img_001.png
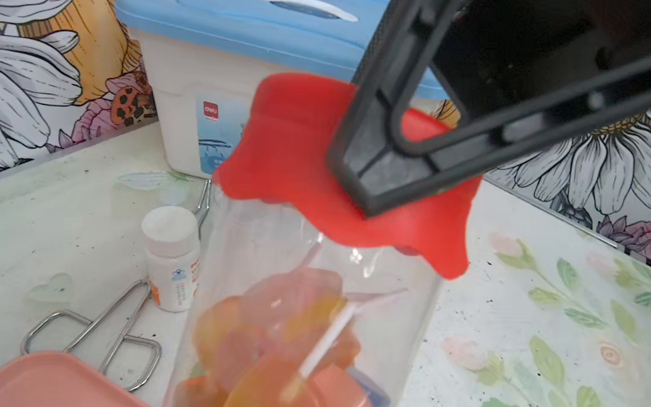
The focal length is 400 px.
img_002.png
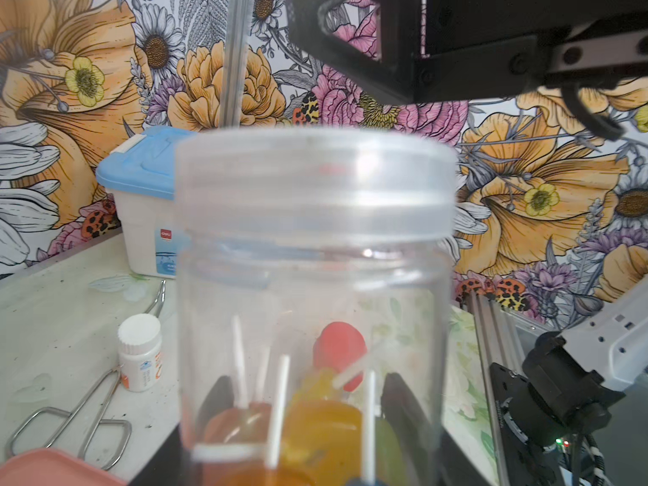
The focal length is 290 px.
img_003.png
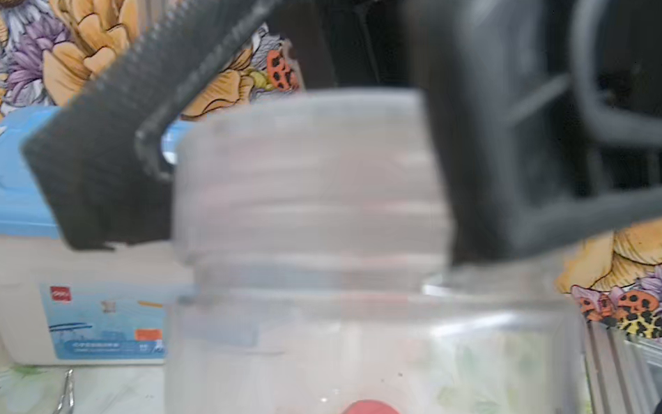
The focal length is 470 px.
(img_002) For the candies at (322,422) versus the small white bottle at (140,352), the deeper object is the small white bottle.
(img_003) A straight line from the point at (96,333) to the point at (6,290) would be 8.2 cm long.
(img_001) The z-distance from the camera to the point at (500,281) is 45.1 cm.
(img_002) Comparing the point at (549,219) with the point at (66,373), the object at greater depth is the point at (549,219).
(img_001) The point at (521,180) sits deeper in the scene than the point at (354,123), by 58.8 cm.
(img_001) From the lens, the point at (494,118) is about 7.8 cm away.
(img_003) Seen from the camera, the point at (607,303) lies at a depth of 67.3 cm.
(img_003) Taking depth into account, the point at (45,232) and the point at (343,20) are 37.1 cm apart.
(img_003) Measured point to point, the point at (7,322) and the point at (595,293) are 74.1 cm apart.
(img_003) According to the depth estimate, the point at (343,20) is 11.6 cm from the camera.
